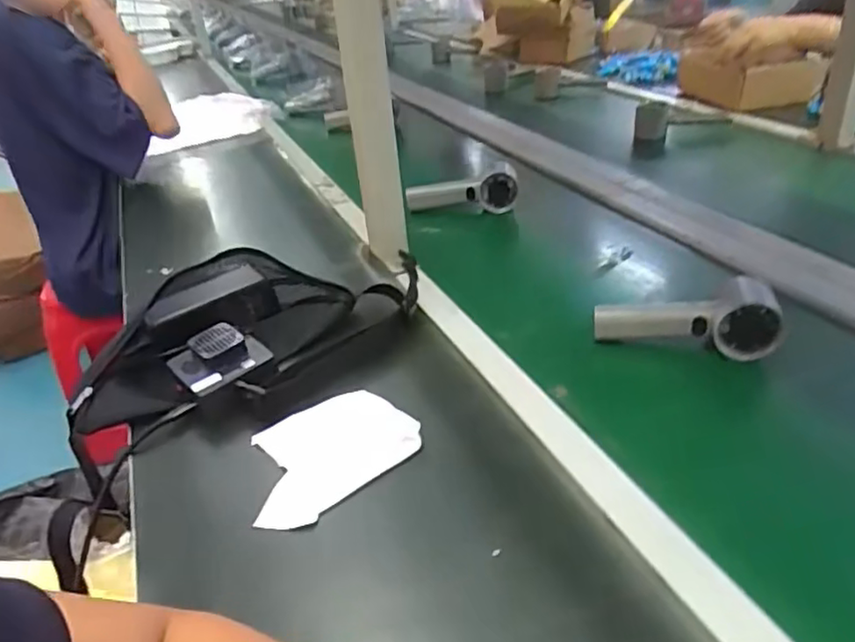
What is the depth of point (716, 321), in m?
0.548
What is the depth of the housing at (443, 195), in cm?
90.5
